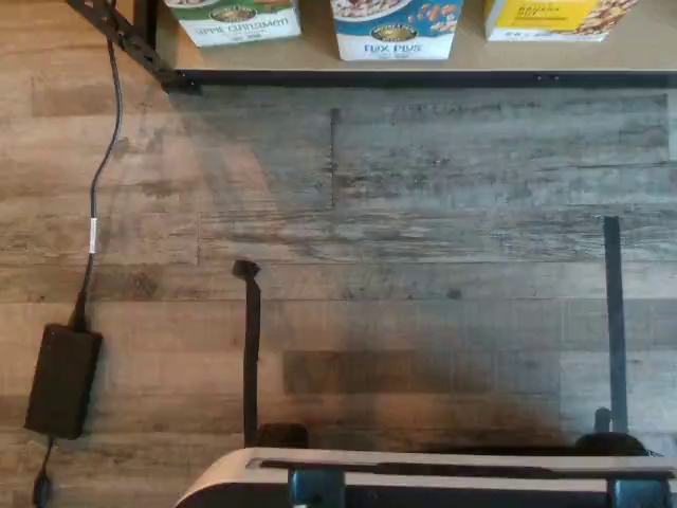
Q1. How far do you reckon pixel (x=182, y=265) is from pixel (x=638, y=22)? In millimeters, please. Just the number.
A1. 624

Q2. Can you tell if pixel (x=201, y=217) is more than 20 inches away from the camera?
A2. Yes.

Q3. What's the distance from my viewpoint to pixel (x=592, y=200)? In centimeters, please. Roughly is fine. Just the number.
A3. 80

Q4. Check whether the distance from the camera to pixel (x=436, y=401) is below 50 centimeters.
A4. No.

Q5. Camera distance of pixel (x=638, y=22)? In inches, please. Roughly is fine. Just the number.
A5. 29

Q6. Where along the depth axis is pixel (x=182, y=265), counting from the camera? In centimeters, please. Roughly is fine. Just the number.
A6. 84

